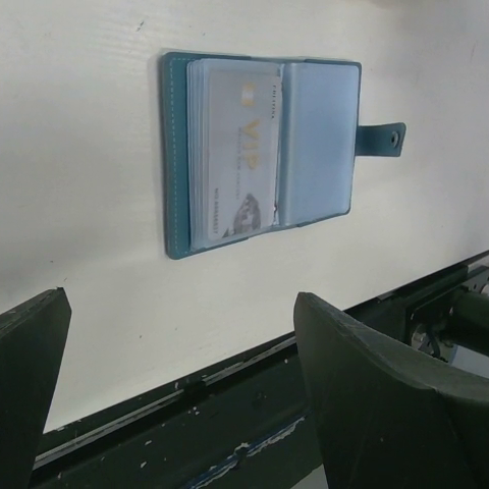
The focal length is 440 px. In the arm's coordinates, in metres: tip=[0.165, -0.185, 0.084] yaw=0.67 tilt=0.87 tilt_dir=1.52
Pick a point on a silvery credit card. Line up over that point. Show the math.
Silvery credit card: pixel (246, 96)
Where the gripper would land: (85, 247)
Offset right in the picture ~ 0.088 m
Offset up in the picture ~ 0.071 m
Picture right, in the arm's axes = (cos(yaw), sin(yaw)) = (cos(0.67), sin(0.67)) = (0.784, 0.621)
Picture up, in the arm's axes = (-sin(yaw), cos(yaw)) = (-0.621, 0.784)
Move = offset right * picture right + offset up * picture up = 0.088 * (0.784, 0.621) + 0.071 * (-0.621, 0.784) = (0.025, 0.110) m
Goal = tip + move = (0.165, -0.185) + (0.025, 0.110) = (0.190, -0.075) m
Length of the move = sqrt(0.025**2 + 0.110**2) = 0.113 m
Lined up before moving (within 0.02 m)? 0.113 >= 0.02, so no
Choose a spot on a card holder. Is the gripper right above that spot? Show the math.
Card holder: pixel (321, 138)
Where the gripper would land: (85, 247)
Offset right in the picture ~ 0.157 m
Offset up in the picture ~ 0.048 m
Picture right, in the arm's axes = (cos(yaw), sin(yaw)) = (cos(0.67), sin(0.67)) = (0.784, 0.621)
Picture up, in the arm's axes = (-sin(yaw), cos(yaw)) = (-0.621, 0.784)
Move = offset right * picture right + offset up * picture up = 0.157 * (0.784, 0.621) + 0.048 * (-0.621, 0.784) = (0.093, 0.135) m
Goal = tip + move = (0.165, -0.185) + (0.093, 0.135) = (0.258, -0.050) m
Length of the move = sqrt(0.093**2 + 0.135**2) = 0.164 m
Lined up (within 0.02 m)? 0.164 >= 0.02, so no
